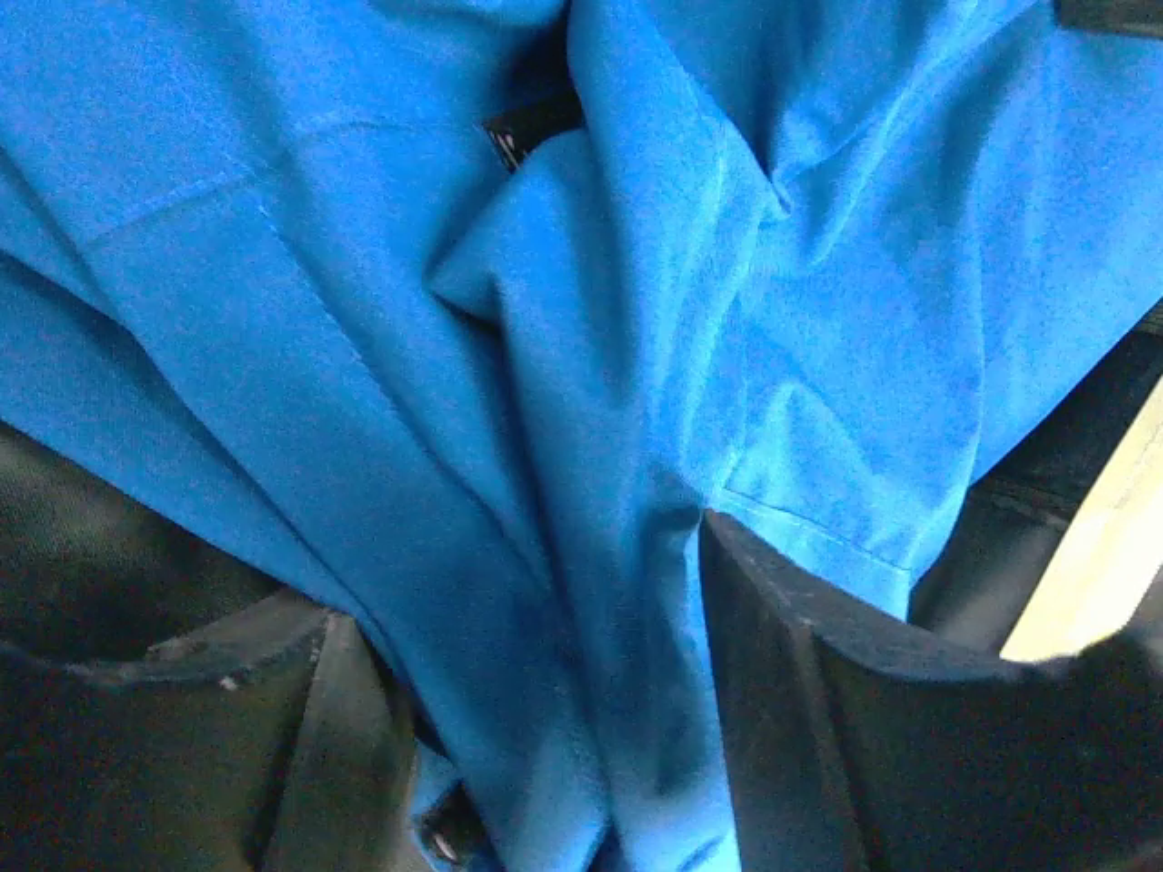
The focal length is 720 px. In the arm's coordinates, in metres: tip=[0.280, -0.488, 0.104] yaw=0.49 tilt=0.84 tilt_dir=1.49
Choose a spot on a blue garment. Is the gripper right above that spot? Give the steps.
Blue garment: pixel (838, 237)
Going straight down, the gripper lands at: (571, 520)
Offset right in the image ~ 0.066 m
Offset up in the image ~ 0.060 m
Image right, in the arm's axes = (cos(yaw), sin(yaw)) = (cos(0.49), sin(0.49)) = (0.882, 0.471)
Image up, in the arm's axes = (-sin(yaw), cos(yaw)) = (-0.471, 0.882)
Move = offset right * image right + offset up * image up = 0.066 * (0.882, 0.471) + 0.060 * (-0.471, 0.882) = (0.030, 0.084) m
Goal = tip + move = (0.280, -0.488) + (0.030, 0.084) = (0.310, -0.404) m
Distance to move = sqrt(0.030**2 + 0.084**2) = 0.089 m
Lined up (within 0.02 m)? 0.089 >= 0.02, so no
